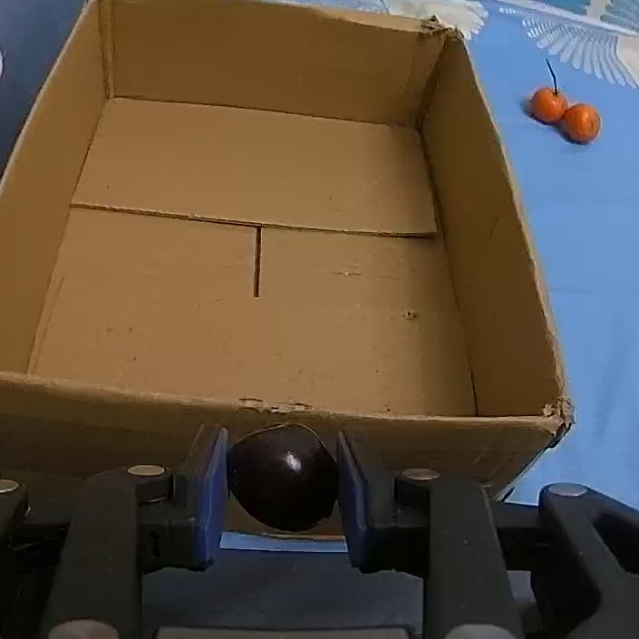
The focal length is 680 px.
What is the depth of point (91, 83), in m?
0.483
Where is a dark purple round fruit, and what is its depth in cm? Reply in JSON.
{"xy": [282, 469], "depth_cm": 13.0}
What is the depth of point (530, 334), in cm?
32.5
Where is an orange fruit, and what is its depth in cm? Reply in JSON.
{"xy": [578, 121], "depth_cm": 60.8}
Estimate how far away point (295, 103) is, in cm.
54.5
